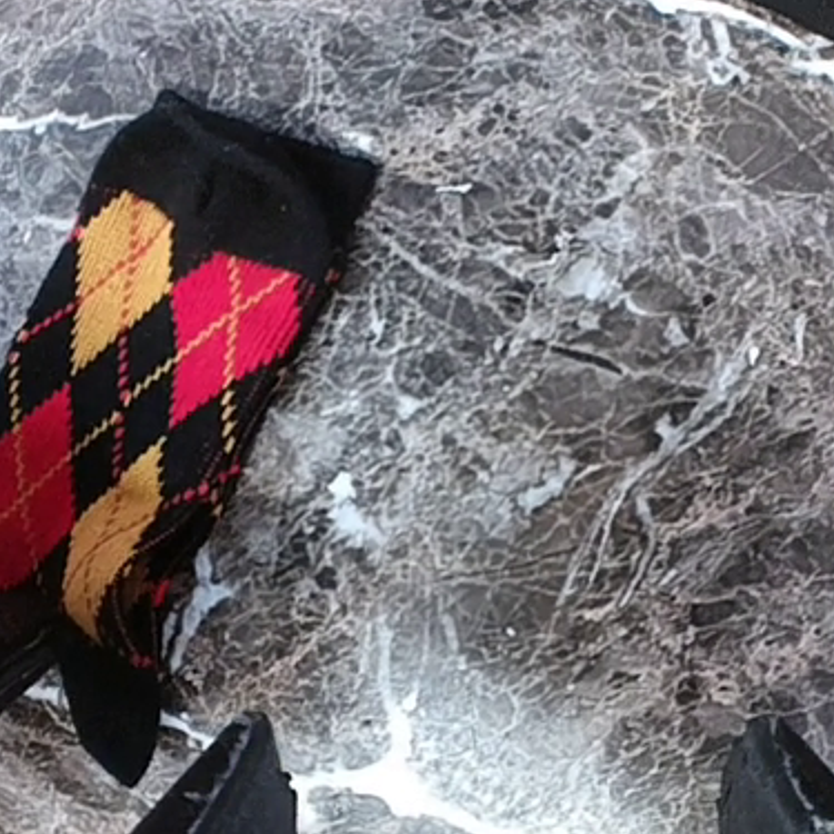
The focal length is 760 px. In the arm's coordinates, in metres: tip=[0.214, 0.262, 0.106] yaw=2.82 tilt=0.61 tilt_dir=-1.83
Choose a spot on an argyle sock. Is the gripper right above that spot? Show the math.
Argyle sock: pixel (196, 267)
Going straight down, the gripper lands at: (528, 622)
Offset right in the image ≈ -0.081 m
Offset up in the image ≈ 0.085 m
Image right, in the arm's axes = (cos(yaw), sin(yaw)) = (cos(2.82), sin(2.82)) = (-0.949, 0.316)
Image up, in the arm's axes = (-sin(yaw), cos(yaw)) = (-0.316, -0.949)
Move = offset right × image right + offset up × image up = -0.081 × (-0.949, 0.316) + 0.085 × (-0.316, -0.949) = (0.050, -0.106) m
New position = tip + move = (0.214, 0.262) + (0.050, -0.106) = (0.264, 0.156) m
Distance to move = √(0.050² + (-0.106)²) = 0.117 m
Lined up (within 0.02 m)? 0.117 ≥ 0.02, so no
